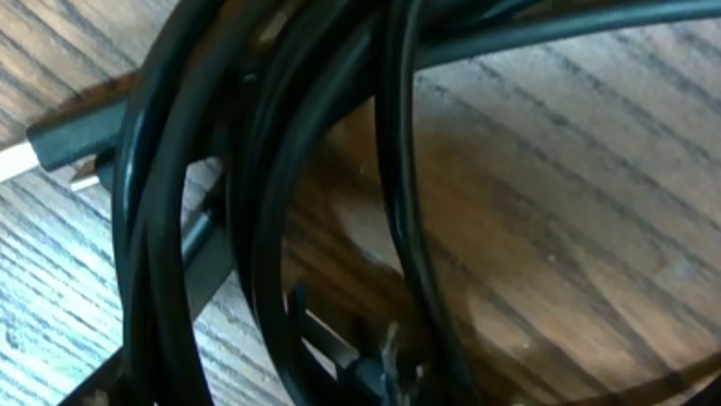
<question>Not the pixel distance, the real one: how far is the silver-tipped flat plug at <0, 171> from the surface at <35, 234> in centimeters? Just the number.</question>
<answer>1.3</answer>
<question>Depth to the surface at <335, 390>, please. Answer in centimeters. Just the number.</question>
<answer>11.0</answer>
<question>What distance is there between the surface at <694, 324> and the surface at <567, 8> in centimeters? Just the number.</question>
<answer>6.5</answer>
<question>Next, the distance between the surface at <35, 313> and the surface at <458, 300>. Answer in centimeters. Just the number.</question>
<answer>8.0</answer>
<question>Compute the norm of the vector from the surface at <335, 390> to the surface at <648, 311>. Answer in centimeters. Just the number.</question>
<answer>5.7</answer>
<question>Estimate the camera's range to the silver-tipped flat plug at <0, 171>. Answer in centimeters. Just the number.</question>
<answer>9.7</answer>
